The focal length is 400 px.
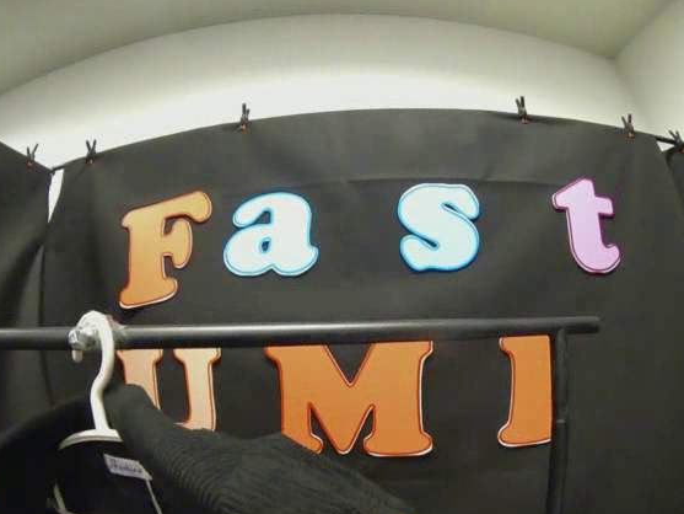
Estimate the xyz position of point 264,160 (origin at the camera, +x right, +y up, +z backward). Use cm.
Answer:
(-22.5, 32.8, -111.6)

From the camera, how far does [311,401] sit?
83.4 centimetres

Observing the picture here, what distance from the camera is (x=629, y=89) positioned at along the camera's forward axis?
4.282ft

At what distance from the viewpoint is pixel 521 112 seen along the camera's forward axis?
1105 mm

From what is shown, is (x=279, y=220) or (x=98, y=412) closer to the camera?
(x=98, y=412)

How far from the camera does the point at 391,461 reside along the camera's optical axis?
2.573 feet

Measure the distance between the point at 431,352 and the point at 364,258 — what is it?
0.300 m

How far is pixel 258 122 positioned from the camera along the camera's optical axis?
46.14 inches

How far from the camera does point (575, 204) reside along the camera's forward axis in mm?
937

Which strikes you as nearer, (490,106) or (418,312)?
(418,312)

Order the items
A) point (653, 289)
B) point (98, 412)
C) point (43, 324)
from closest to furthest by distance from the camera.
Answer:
point (98, 412) < point (653, 289) < point (43, 324)

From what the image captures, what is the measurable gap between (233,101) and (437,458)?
1.376 m

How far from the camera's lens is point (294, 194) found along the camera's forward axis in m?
1.052

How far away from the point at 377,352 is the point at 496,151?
28.40 inches

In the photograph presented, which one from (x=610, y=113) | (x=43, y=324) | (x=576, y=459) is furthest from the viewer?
(x=610, y=113)

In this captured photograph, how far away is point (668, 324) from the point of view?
80.1 centimetres

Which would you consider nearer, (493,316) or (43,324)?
(493,316)

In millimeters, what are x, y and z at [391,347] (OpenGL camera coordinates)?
(111, -229, -861)

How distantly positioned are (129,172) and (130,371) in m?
0.739

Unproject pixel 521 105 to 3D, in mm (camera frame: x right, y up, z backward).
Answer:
(572, 604, -1131)

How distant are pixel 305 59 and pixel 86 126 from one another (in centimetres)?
90.7

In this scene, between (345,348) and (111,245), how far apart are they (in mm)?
814

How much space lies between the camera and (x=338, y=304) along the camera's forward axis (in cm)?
91.6
